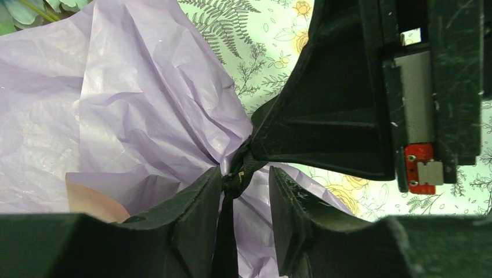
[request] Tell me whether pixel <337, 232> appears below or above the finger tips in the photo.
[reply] Pixel <337, 232> appears below the finger tips in the photo.
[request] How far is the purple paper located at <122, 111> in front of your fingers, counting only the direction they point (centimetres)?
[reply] 5.5 cm more.
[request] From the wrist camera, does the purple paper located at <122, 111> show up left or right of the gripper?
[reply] From what I can see, left.
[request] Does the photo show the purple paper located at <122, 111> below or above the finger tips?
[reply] The purple paper located at <122, 111> appears above the finger tips in the photo.
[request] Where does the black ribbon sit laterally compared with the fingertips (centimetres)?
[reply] Something like 0.4 cm to the left.
